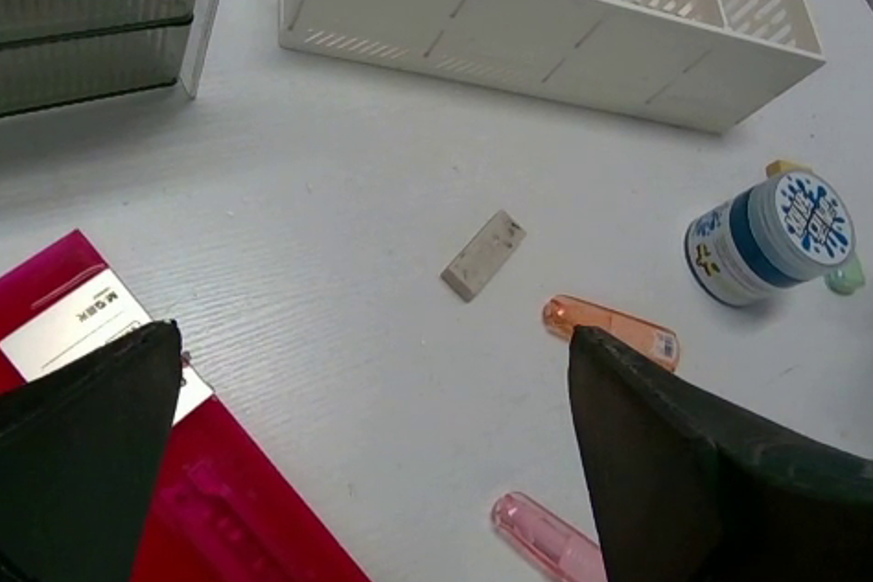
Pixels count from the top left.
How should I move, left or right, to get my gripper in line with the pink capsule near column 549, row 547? right
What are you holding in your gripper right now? Nothing; my gripper is open and empty.
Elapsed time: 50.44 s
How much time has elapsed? 50.44 seconds
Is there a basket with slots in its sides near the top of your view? Yes, there is a slotted basket near the top.
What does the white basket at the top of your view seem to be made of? It seems to be made of plastic.
